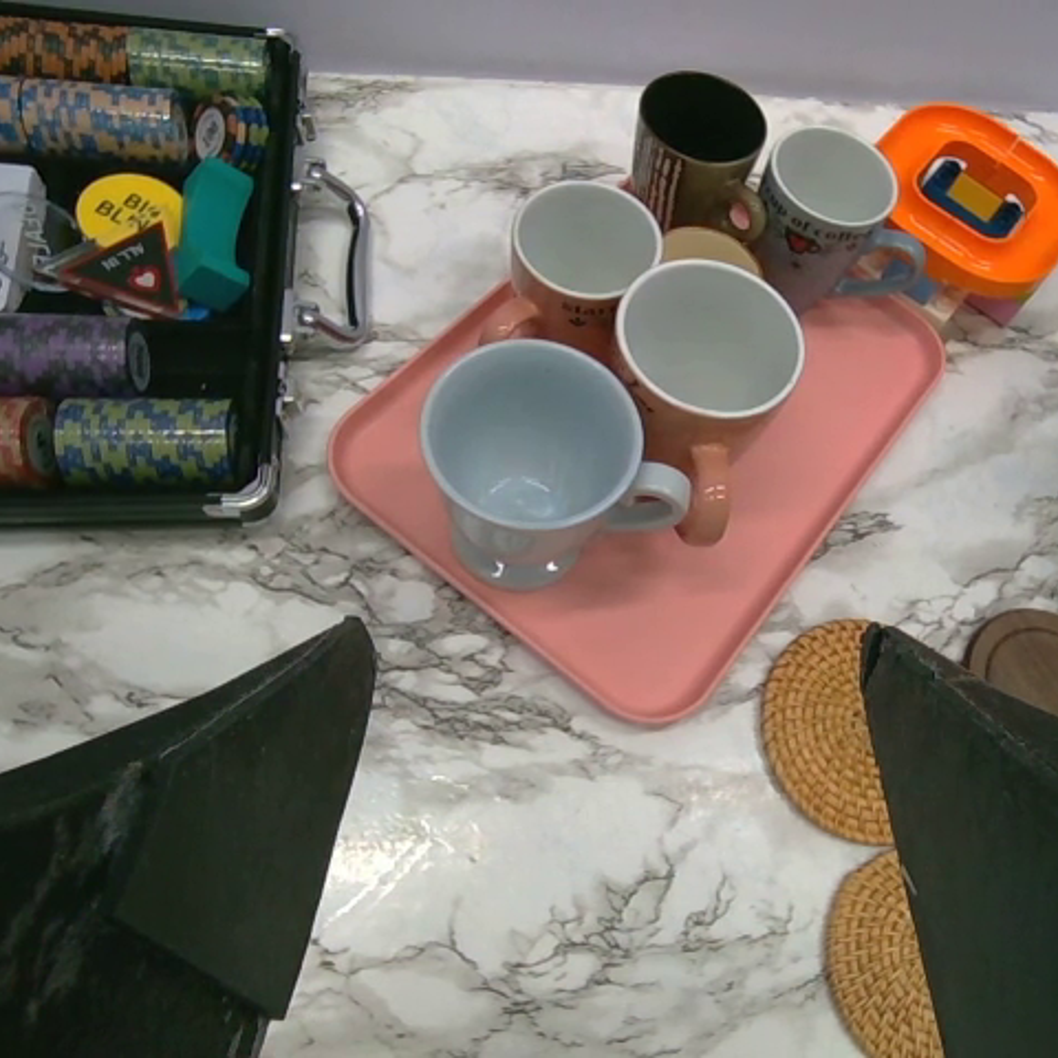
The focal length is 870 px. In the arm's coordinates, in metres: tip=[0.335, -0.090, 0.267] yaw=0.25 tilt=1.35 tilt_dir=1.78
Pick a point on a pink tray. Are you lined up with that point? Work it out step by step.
Pink tray: pixel (668, 629)
Where the gripper would land if lowered vertically: (522, 844)
Gap right in the image ≈ 0.063 m
Gap up in the image ≈ 0.101 m
Image right, in the arm's axes = (cos(yaw), sin(yaw)) = (cos(0.25), sin(0.25)) = (0.969, 0.247)
Image up, in the arm's axes = (-sin(yaw), cos(yaw)) = (-0.247, 0.969)
Move = gap right * image right + gap up * image up = 0.063 * (0.969, 0.247) + 0.101 * (-0.247, 0.969) = (0.036, 0.113) m
Goal = tip + move = (0.335, -0.090) + (0.036, 0.113) = (0.371, 0.023) m
Distance to move = sqrt(0.036^2 + 0.113^2) = 0.119 m
Lined up (within 0.02 m)? 0.119 >= 0.02, so no
